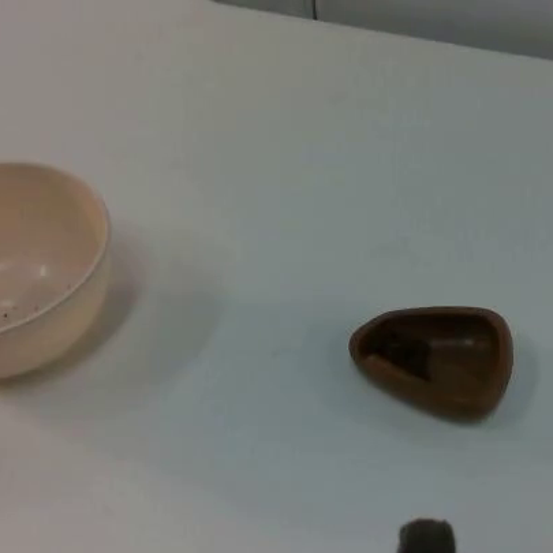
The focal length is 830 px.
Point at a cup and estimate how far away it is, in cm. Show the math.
Position in the image: (437, 358)
Edge pixels: (355, 365), (512, 365)
Size in the image = 512 - 355 = 157 px
Physical size ≈ 9.0 cm
Depth = focal length · physical size / size in the image = 830 · 9.0 / 157 = 47.6 cm
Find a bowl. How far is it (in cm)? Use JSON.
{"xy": [21, 266], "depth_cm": 53.6}
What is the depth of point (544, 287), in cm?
53.8
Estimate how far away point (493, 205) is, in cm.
59.2
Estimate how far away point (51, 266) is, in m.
0.535
